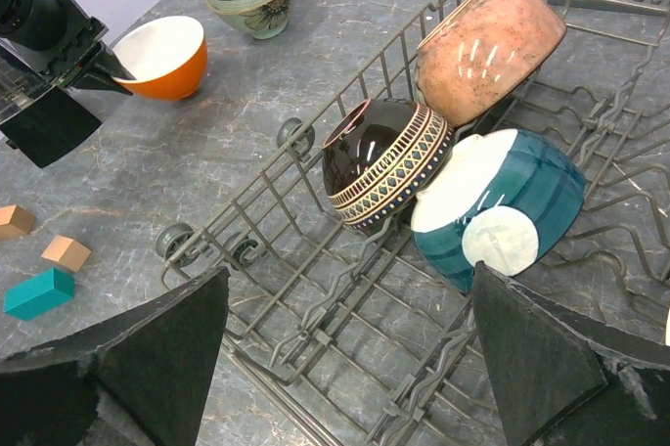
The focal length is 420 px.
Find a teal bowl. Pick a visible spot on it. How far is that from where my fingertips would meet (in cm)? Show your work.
Where the fingertips would meet: at (349, 275), depth ≈ 15.0 cm
Teal bowl: at (498, 205), depth ≈ 23.0 cm
Forward = object depth − fingertip depth = 23.0 − 15.0 = 8.0 cm
Right of the fingertips ≈ 8.0 cm
Down from the fingertips ≈ -2.9 cm
Total distance = √(forward² + right² + down²) = √(8.0² + 8.0² + (-2.9)²) = 11.7 cm
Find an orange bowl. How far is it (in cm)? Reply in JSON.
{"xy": [161, 50], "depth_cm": 51.5}
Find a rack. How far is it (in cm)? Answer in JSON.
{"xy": [351, 343], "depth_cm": 31.9}
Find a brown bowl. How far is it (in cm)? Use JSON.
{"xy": [501, 32], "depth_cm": 29.4}
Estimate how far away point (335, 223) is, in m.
0.380
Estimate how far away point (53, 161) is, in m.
0.521
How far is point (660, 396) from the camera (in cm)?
5.8
